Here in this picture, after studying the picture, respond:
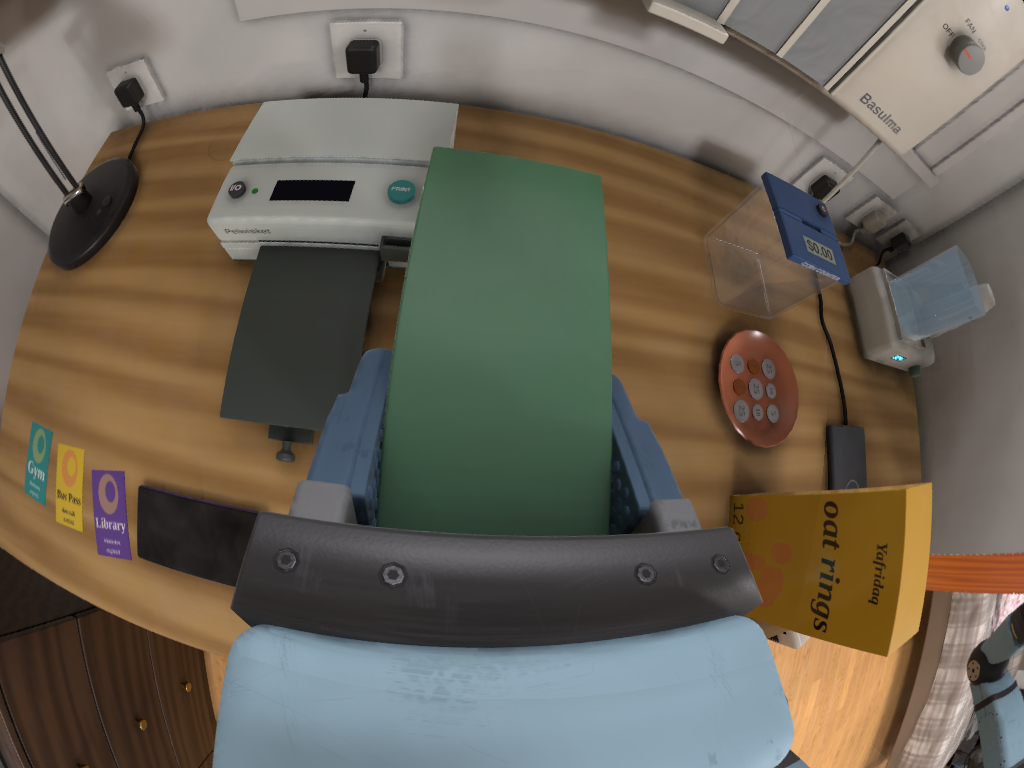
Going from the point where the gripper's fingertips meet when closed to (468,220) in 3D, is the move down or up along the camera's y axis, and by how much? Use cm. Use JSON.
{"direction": "up", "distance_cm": 5.4}

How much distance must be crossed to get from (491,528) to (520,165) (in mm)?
109

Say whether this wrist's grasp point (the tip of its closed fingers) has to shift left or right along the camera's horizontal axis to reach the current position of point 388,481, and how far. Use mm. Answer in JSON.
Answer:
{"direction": "left", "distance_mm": 21}

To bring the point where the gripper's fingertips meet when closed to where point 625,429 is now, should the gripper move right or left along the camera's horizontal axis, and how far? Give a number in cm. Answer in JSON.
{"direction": "right", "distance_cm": 3.8}

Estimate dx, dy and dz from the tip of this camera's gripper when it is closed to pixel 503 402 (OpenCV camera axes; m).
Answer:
(0.006, -0.003, -0.033)

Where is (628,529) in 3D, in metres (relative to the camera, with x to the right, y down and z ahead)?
(0.028, 0.035, 0.090)

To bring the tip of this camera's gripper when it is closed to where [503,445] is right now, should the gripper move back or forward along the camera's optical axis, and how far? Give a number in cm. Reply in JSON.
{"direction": "back", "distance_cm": 3.5}

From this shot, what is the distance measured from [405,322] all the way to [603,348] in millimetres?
53

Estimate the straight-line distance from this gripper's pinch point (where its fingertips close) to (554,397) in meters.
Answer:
0.035

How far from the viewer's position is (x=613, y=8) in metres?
0.264

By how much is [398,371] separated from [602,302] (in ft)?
0.193

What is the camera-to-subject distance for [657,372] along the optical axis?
0.371 metres

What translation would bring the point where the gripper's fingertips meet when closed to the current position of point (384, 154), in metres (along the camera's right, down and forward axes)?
(-0.097, -0.195, 0.150)

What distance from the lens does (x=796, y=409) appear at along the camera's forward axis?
382 millimetres

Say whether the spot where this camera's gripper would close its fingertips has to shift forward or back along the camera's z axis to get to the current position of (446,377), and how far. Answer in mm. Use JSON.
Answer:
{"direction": "back", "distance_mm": 34}

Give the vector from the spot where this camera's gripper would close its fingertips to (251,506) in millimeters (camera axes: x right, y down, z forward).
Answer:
(-207, 94, 142)

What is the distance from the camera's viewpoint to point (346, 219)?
0.266 meters

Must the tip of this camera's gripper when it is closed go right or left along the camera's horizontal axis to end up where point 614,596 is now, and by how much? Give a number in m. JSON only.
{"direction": "right", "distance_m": 0.025}

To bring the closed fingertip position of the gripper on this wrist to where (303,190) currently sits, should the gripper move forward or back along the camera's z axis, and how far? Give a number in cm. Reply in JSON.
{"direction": "forward", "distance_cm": 13.2}

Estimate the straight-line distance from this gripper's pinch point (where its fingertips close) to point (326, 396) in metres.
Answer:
0.190
